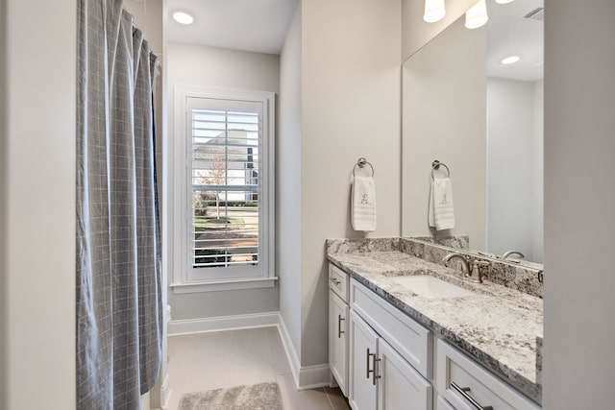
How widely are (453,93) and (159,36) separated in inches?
68.8

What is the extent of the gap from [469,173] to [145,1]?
6.70 ft

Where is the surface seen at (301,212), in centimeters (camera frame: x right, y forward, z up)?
(-4, 197, -5)

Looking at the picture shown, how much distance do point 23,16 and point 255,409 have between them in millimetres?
1997

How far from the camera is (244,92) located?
286cm

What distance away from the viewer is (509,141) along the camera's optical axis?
4.46ft

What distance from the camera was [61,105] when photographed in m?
0.51

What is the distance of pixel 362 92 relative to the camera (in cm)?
204

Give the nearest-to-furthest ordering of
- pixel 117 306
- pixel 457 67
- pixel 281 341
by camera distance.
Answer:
pixel 117 306, pixel 457 67, pixel 281 341

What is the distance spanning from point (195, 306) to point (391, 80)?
2.60 m

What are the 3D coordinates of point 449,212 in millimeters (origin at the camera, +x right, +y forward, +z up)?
(865, 1789, -47)

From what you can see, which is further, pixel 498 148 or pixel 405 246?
pixel 405 246

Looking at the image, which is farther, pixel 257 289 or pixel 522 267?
pixel 257 289

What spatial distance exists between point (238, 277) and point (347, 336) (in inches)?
59.6

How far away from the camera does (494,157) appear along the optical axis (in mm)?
1453

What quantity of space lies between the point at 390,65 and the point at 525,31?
92 centimetres

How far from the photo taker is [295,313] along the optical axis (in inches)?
86.1

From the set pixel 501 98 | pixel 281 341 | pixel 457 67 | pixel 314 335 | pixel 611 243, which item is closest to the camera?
pixel 611 243

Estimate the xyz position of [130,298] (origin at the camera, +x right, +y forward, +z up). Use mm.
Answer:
(-718, 1187, -377)

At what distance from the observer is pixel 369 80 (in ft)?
6.73

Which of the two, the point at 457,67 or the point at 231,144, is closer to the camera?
the point at 457,67

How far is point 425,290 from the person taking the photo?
5.20ft

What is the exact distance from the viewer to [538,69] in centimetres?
116
